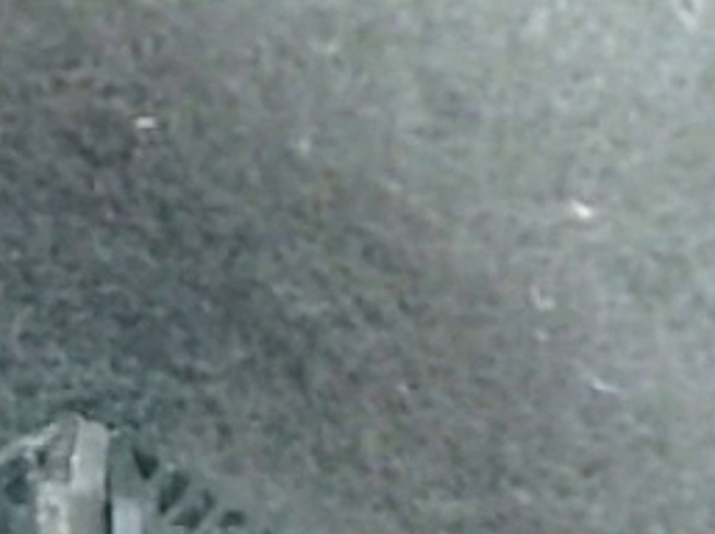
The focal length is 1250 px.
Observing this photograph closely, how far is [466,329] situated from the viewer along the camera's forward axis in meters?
0.14

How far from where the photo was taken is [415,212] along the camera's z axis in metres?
0.13

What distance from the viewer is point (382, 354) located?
134mm

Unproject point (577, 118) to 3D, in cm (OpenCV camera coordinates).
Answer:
(2.2, -1.5, 13.1)

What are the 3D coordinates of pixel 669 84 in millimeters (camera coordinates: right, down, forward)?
(31, -19, 132)

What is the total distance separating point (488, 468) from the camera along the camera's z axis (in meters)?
0.14

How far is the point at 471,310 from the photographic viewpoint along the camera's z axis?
13.4 cm

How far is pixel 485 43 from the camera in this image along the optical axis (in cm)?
12.7

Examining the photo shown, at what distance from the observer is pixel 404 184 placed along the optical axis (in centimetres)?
13.0

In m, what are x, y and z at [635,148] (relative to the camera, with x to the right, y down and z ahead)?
(0.028, -0.012, 0.134)

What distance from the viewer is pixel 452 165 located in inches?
5.12

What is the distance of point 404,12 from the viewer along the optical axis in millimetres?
124
